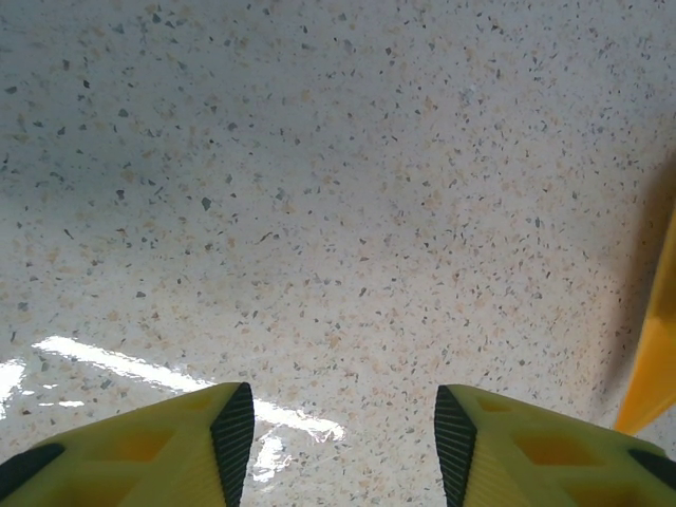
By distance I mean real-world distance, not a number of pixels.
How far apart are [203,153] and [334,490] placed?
0.524ft

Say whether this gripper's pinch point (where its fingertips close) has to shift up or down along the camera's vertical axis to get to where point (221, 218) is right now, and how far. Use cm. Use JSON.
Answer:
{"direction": "up", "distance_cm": 4.7}

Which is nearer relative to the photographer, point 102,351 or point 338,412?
point 102,351

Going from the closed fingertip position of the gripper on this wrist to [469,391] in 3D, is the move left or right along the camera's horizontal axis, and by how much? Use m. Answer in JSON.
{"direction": "right", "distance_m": 0.026}

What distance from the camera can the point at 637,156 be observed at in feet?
0.716

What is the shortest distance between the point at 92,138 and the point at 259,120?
0.055 metres

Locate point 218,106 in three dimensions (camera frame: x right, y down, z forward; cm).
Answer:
(-4.2, -5.2, 14.4)

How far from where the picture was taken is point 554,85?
0.191m

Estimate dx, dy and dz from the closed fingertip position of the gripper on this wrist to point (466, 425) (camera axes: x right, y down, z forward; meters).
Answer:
(0.022, -0.003, -0.018)

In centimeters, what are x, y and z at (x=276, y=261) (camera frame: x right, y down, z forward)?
(-2.4, 0.3, 16.1)

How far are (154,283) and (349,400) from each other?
0.097 metres

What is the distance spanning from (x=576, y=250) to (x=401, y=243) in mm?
105

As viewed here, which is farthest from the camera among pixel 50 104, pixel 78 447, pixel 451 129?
pixel 451 129

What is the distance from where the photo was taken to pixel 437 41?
0.167 metres

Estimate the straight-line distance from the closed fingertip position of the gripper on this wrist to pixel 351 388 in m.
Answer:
0.094

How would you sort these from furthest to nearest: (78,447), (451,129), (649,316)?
(649,316) → (451,129) → (78,447)

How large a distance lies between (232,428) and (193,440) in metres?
0.019

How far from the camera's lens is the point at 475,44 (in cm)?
17.4

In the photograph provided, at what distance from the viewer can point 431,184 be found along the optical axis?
178 millimetres

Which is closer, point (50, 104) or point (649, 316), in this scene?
point (50, 104)

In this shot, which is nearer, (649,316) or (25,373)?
(25,373)

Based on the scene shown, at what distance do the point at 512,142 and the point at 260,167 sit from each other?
11.7 centimetres

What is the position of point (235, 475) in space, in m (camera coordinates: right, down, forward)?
(-0.021, 0.046, 0.084)

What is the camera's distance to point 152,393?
0.505 feet

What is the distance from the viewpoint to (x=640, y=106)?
0.212 meters

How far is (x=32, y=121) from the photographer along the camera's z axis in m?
0.126

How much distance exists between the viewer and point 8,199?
0.420 ft
